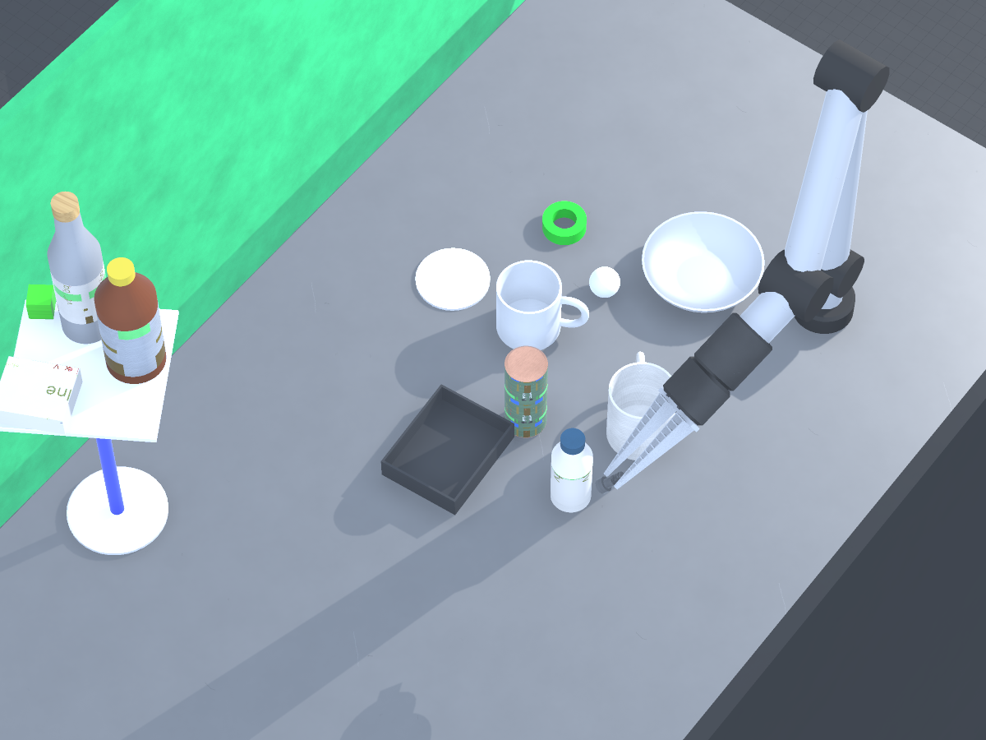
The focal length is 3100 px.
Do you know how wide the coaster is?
Best guess: 0.10 m.
